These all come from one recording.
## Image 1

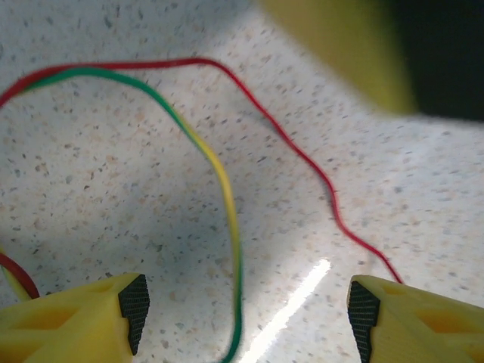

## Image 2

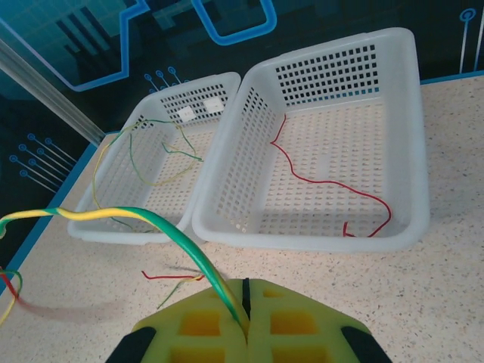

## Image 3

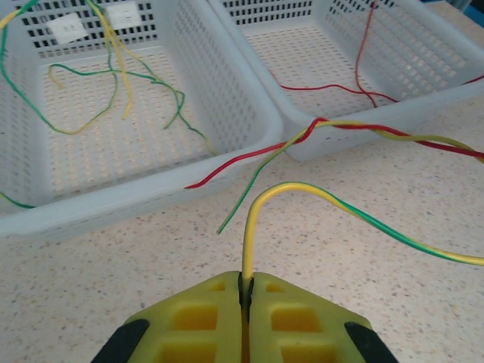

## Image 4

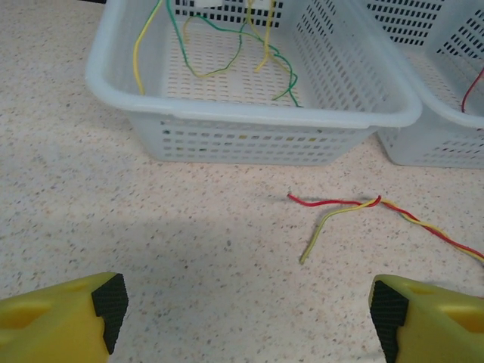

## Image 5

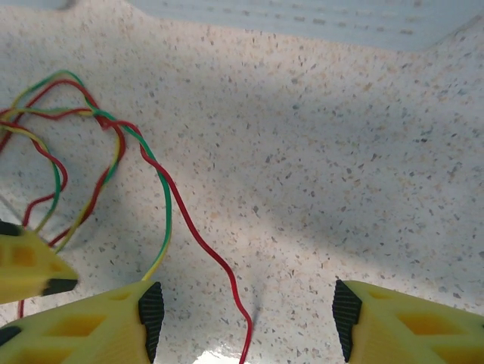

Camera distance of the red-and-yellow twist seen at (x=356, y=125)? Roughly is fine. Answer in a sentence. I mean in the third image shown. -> Judging by eye, the red-and-yellow twist seen at (x=356, y=125) is 257 millimetres from the camera.
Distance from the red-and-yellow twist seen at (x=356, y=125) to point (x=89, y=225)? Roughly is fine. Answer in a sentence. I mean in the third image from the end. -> Measured point to point, point (x=89, y=225) and the red-and-yellow twist seen at (x=356, y=125) are 255 millimetres apart.
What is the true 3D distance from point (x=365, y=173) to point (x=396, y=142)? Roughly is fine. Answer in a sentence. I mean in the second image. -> Between point (x=365, y=173) and point (x=396, y=142), the distance is 60 millimetres.
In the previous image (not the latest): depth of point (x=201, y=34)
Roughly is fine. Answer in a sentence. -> The estimated depth of point (x=201, y=34) from the camera is 441 millimetres.
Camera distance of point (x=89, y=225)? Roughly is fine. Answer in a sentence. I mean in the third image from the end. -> The estimated depth of point (x=89, y=225) from the camera is 268 millimetres.
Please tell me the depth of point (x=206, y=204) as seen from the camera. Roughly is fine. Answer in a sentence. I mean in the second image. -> From where the picture was taken, point (x=206, y=204) is about 392 millimetres away.
